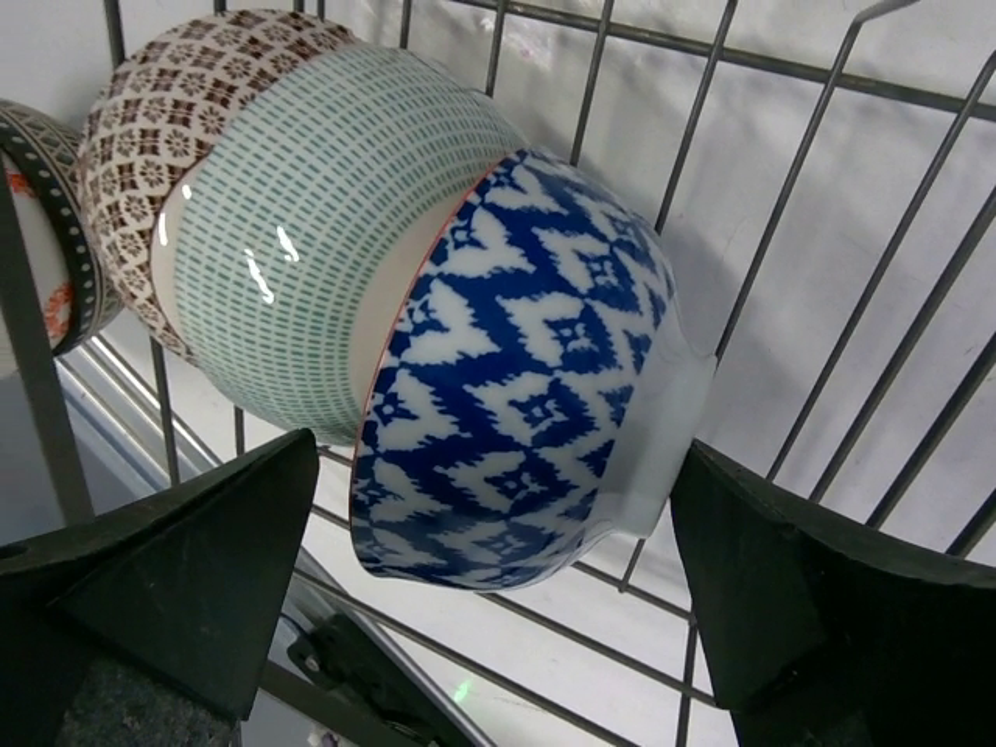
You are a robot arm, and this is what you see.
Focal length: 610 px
[request] The blue bowl at pixel [537, 304] is how far from the camera (inches)? Reply in plain English.
[reply] Its depth is about 4.3 inches.
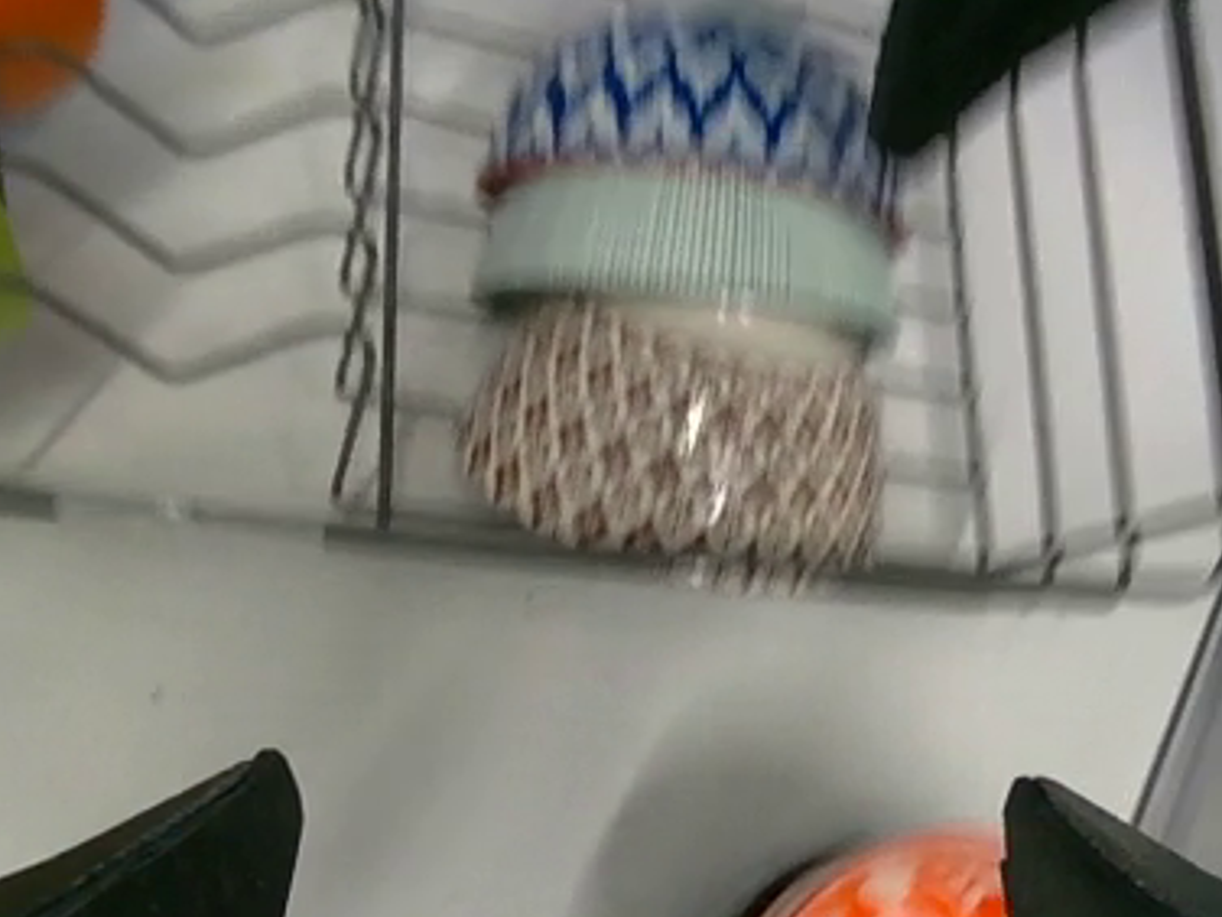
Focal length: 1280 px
[request] The blue bowl at pixel [726, 86] is how far from the camera (inches)? Reply in plain English.
[reply] Its depth is about 11.3 inches.
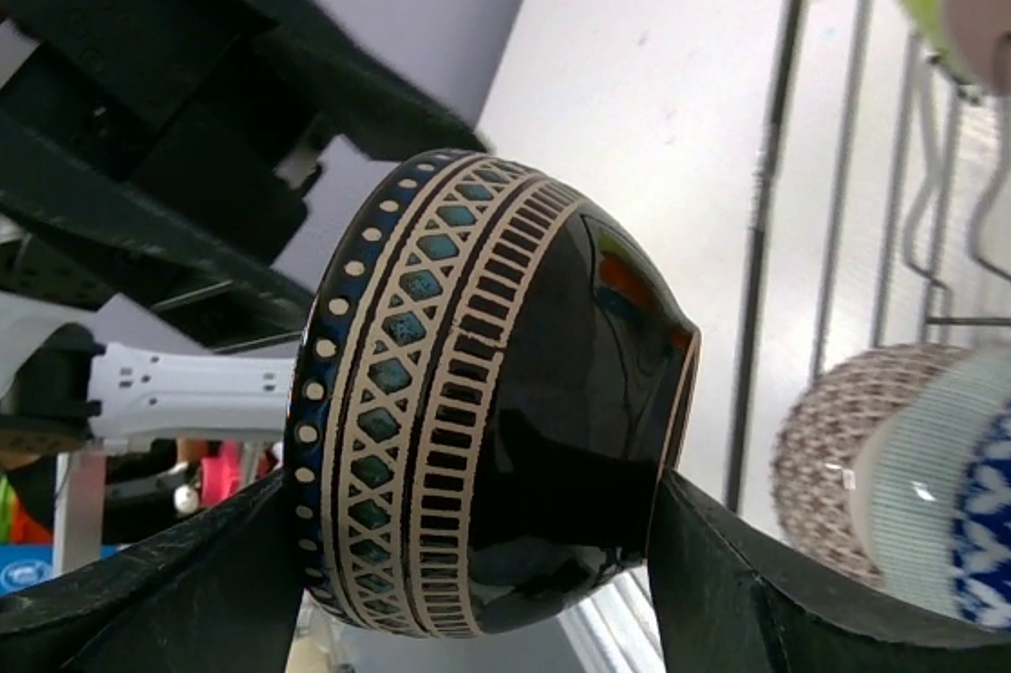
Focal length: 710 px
[request] The dark bowl at pixel [496, 369] is how far from the camera (inches)? Reply in plain English.
[reply] Its depth is about 4.6 inches.
